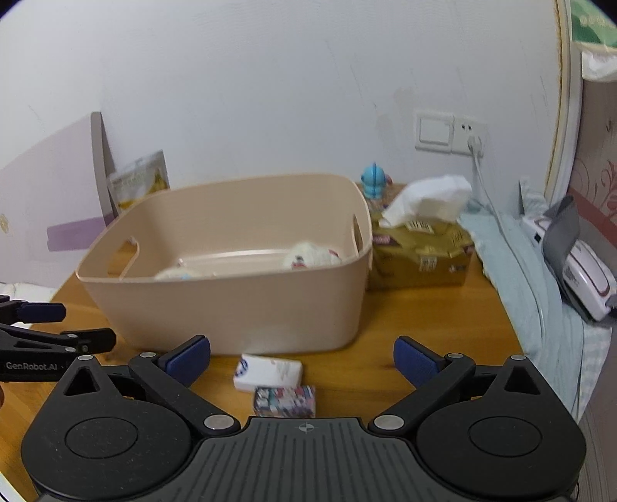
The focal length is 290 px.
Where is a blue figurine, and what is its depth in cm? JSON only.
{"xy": [373, 178], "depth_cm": 51.9}
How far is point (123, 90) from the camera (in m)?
0.504
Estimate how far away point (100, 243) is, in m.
0.268
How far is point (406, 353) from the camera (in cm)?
11.8
